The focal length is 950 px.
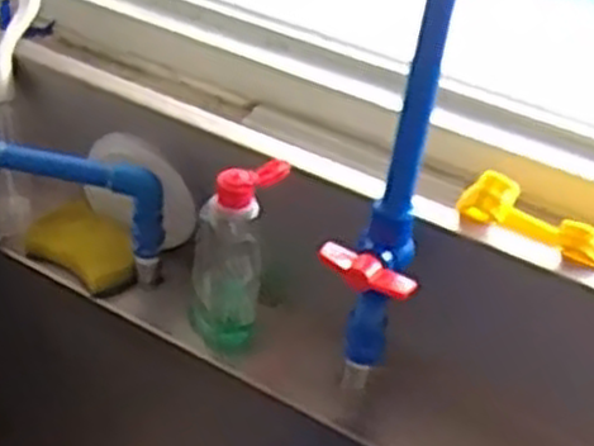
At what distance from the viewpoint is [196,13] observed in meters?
0.86

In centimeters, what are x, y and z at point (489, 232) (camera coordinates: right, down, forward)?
(13.0, 0.7, 68.5)

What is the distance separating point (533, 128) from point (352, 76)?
146 millimetres

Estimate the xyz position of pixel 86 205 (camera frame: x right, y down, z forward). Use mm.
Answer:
(-189, -16, 835)

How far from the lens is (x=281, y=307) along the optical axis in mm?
803

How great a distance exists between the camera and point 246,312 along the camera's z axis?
74.6cm

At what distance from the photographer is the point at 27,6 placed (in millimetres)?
799

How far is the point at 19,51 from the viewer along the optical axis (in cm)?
80.0

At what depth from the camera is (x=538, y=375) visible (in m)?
0.77

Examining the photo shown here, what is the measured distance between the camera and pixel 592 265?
0.67 metres

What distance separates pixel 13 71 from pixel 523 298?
0.46 m

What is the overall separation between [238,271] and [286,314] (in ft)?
0.30

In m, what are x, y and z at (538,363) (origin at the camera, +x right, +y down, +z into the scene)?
(0.183, 0.109, 0.769)

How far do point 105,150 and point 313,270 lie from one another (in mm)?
201

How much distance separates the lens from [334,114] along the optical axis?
79.8cm

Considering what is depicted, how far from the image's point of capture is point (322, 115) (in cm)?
80.1
